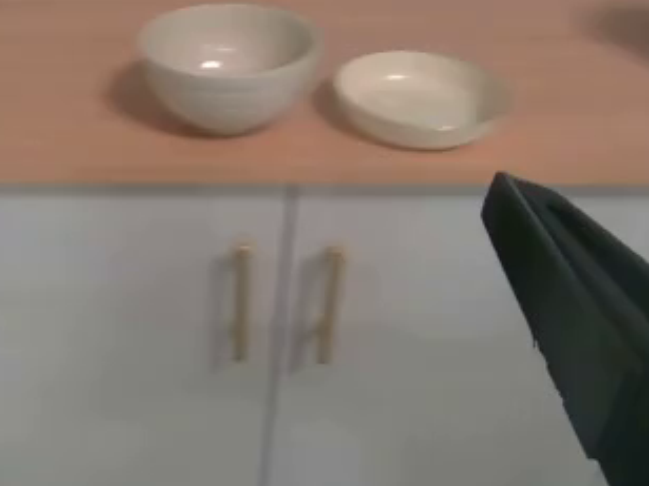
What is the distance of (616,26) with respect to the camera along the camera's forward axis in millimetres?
863

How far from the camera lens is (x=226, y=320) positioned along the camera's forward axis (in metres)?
0.641

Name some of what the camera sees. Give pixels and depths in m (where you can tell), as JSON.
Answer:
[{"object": "cream bowl", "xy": [228, 62]}, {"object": "shallow cream dish", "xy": [418, 95], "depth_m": 0.647}]

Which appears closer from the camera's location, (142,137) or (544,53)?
(142,137)

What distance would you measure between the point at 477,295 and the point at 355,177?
0.642 feet

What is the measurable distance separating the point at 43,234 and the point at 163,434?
1.021ft

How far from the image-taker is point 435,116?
0.622 meters

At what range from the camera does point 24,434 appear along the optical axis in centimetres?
72.6

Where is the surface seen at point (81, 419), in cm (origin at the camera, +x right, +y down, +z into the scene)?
(-26.4, 19.5, 71.7)

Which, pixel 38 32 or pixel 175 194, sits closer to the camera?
pixel 175 194

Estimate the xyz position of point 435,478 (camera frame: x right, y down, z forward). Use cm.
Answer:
(12.7, 28.1, 86.0)

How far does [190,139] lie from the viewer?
54.4cm

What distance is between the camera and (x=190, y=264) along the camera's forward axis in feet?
1.922

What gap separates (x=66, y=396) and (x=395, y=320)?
1.131ft

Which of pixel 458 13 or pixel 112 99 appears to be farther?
pixel 458 13

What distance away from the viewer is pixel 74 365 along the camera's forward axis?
2.148ft

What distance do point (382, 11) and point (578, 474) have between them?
592 mm

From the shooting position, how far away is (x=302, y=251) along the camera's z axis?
59.6 cm
